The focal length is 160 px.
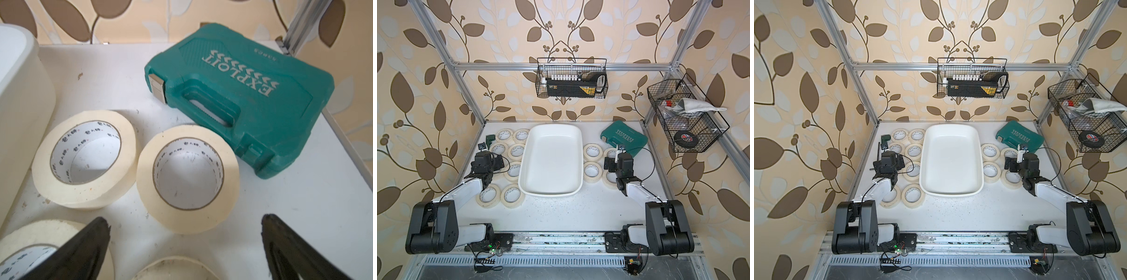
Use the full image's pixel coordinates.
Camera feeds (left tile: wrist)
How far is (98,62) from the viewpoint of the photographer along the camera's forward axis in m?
0.33

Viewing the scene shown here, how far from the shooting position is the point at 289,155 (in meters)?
0.17

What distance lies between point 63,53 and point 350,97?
0.57m

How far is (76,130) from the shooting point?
202 millimetres

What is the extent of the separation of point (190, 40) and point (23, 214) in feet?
1.07

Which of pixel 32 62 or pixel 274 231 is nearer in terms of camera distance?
pixel 274 231

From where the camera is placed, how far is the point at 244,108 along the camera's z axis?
0.21 meters

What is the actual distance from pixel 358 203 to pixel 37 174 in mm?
386

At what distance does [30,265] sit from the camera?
0.15 m

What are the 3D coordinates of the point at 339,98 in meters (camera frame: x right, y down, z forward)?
(0.287, -0.073, 0.304)

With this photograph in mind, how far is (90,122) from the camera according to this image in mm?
206

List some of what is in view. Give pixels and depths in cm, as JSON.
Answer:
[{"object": "teal case", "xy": [241, 70], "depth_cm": 24.3}]

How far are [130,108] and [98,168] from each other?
105mm

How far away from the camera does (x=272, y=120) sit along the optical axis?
0.20 meters

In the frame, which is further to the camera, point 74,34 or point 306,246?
point 74,34

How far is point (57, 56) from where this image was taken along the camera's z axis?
32.9 cm

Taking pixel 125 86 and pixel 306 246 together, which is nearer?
pixel 306 246

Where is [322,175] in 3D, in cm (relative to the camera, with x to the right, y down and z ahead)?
(18.7, 4.5, 22.4)
